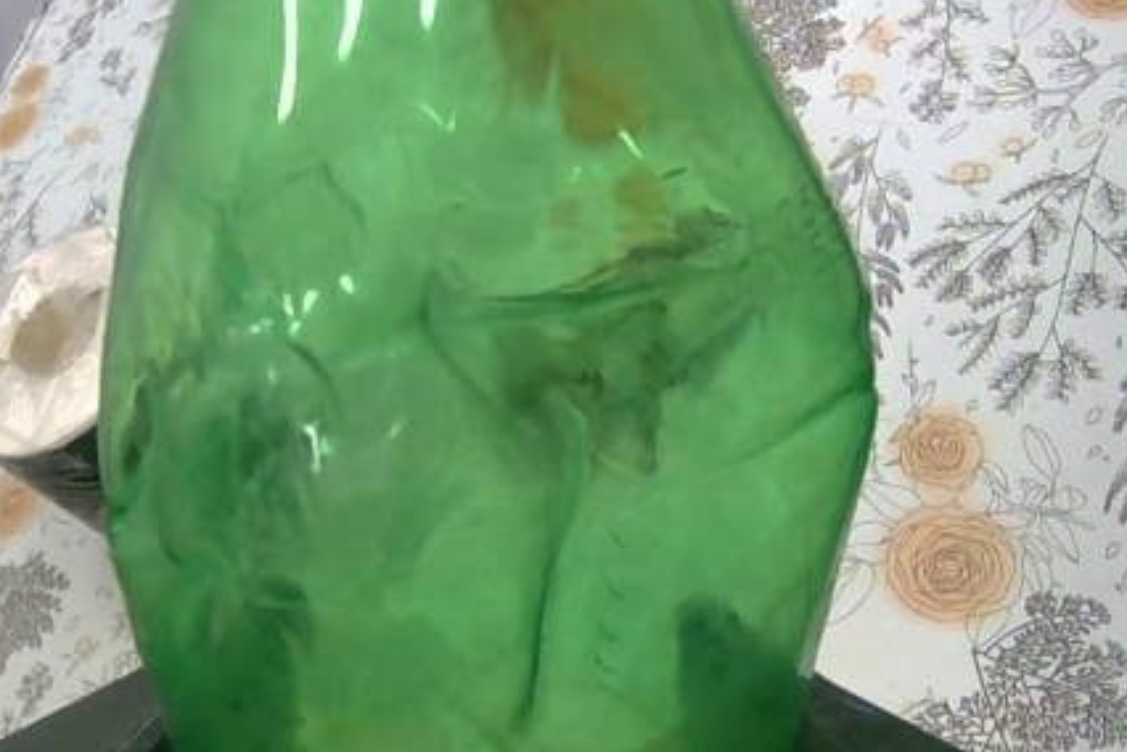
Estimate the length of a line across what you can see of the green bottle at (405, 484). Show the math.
Actual span ≈ 5.4 cm
Edge pixels: (107, 484), (855, 484)
Apparent span = 855 - 107 = 748 px
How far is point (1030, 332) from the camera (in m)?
0.355
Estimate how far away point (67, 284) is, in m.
0.384
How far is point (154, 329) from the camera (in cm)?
6.5
